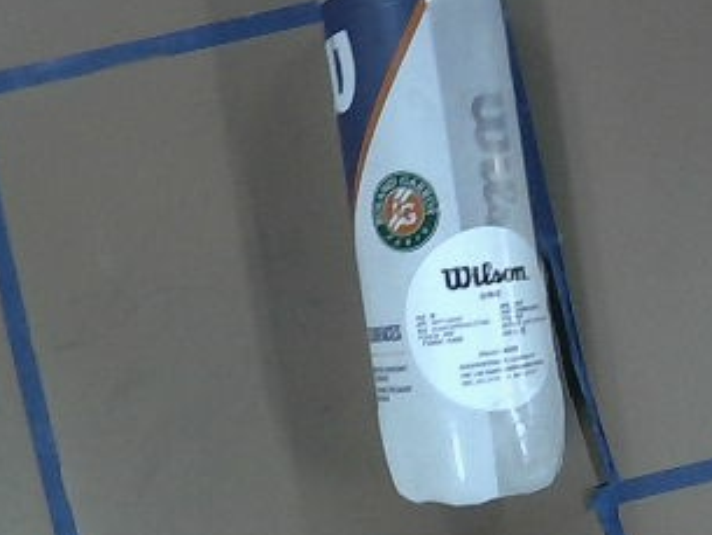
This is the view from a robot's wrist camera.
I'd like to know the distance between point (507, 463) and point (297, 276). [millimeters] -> Estimated: 129 mm.
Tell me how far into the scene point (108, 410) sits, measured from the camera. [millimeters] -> It's roughly 471 mm from the lens.
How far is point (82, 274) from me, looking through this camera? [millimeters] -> The depth is 473 mm.
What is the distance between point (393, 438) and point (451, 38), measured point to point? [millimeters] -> approx 156 mm
